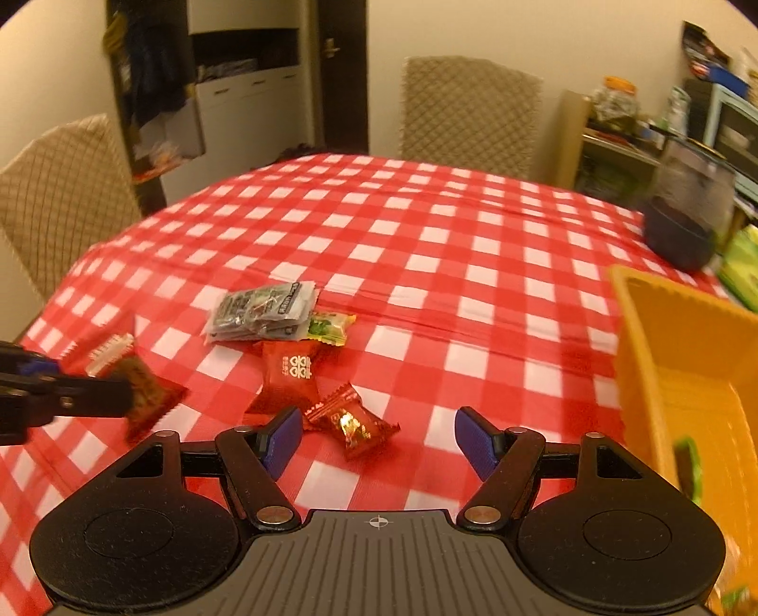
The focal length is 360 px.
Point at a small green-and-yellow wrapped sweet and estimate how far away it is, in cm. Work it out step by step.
Pixel: (332, 327)
Endpoints: (309, 323), (346, 331)
Size in pixels = sqrt((346 - 309)^2 + (331 - 323)^2) = 38 px
Actual size ≈ 2.6 cm
Depth = focal length * actual size / size in pixels = 360 * 2.6 / 38 = 24.6 cm
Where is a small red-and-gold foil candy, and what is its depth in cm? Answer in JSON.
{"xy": [353, 422], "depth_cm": 18.2}
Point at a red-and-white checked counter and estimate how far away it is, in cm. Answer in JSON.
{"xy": [427, 237], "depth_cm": 35.4}
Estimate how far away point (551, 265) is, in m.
0.321
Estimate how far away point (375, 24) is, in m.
0.959
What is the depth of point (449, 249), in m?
0.337
